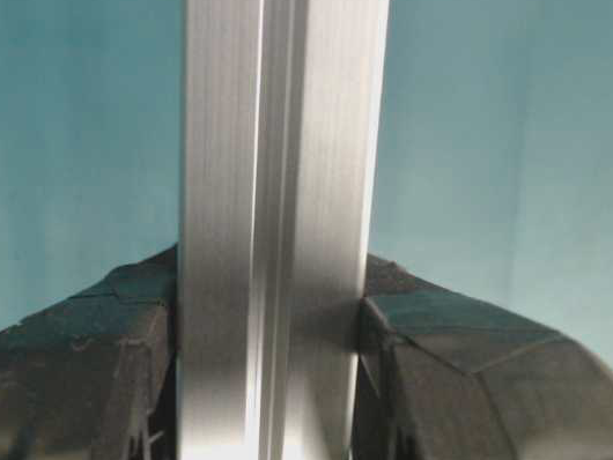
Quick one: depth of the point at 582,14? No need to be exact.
Depth: 16 in.
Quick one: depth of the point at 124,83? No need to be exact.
Depth: 16 in.
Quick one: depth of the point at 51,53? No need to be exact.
Depth: 16 in.
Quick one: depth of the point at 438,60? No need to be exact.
Depth: 17 in.
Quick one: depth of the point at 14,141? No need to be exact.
Depth: 16 in.
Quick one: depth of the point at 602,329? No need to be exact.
Depth: 18 in.
